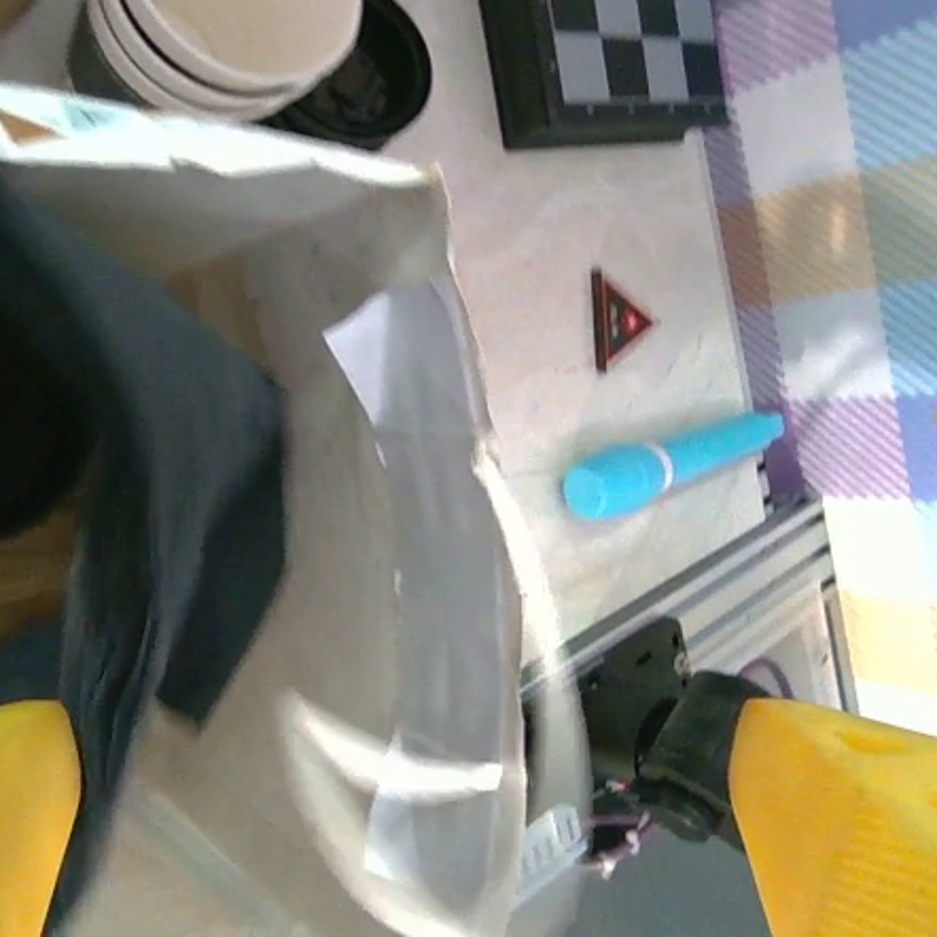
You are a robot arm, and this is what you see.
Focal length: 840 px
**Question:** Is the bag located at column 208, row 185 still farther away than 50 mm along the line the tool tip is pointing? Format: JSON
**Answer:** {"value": true}

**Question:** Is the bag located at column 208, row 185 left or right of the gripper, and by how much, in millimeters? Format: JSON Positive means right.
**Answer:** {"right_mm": -38}

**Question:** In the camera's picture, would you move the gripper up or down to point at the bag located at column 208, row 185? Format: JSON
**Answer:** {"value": "up"}

